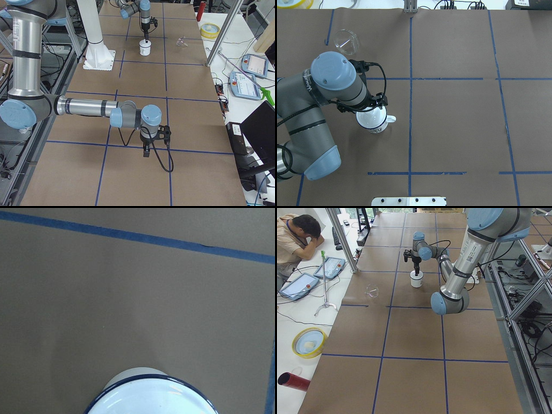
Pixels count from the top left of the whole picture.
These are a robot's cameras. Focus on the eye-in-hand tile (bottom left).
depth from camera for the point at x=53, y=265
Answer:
28.4 cm.
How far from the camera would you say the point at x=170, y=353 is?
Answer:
28.1 cm.
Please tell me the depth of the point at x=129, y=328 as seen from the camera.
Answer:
28.1 cm.
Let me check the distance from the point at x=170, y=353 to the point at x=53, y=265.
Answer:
16.5 cm.
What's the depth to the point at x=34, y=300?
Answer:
27.9 cm.
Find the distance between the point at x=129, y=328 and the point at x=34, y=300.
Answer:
11.1 cm.
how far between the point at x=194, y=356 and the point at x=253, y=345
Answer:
6.9 cm.
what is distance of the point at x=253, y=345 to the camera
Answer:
28.6 cm.
